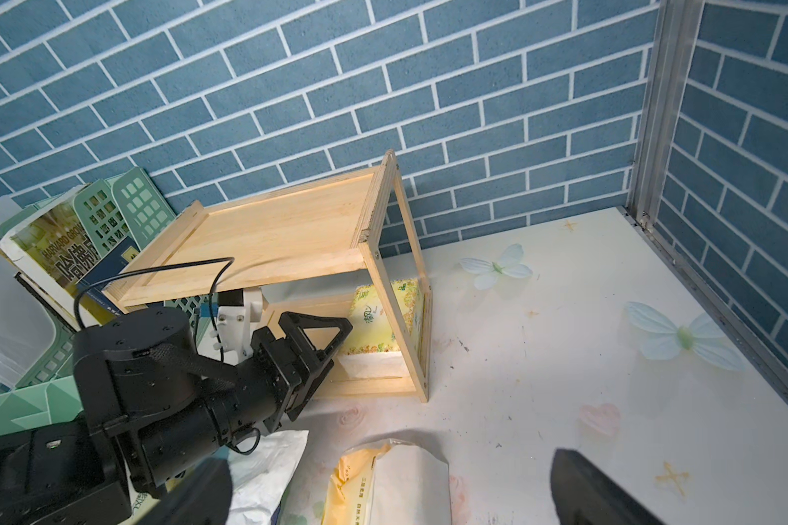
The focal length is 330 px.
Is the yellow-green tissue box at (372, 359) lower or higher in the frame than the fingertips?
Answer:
The yellow-green tissue box at (372, 359) is higher in the frame.
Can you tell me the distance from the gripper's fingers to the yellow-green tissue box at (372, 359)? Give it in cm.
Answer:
It measures 31.4cm.
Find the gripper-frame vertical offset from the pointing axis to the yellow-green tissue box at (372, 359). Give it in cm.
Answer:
Go 17.8cm down.
